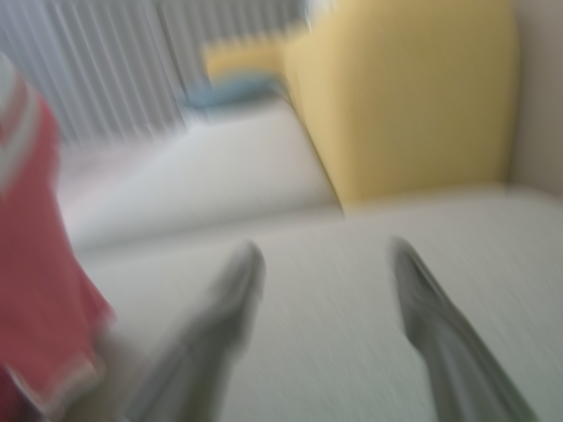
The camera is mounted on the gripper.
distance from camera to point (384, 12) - 46.8cm.
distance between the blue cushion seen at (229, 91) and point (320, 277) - 155.2cm.
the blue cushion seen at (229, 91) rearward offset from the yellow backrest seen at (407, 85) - 120.9cm.
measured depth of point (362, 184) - 58.2cm.
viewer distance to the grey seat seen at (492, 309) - 24.6cm.
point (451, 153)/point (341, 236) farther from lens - Point (451, 153).
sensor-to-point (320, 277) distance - 32.7cm.
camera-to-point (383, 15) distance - 46.8cm.
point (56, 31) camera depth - 338.8cm.
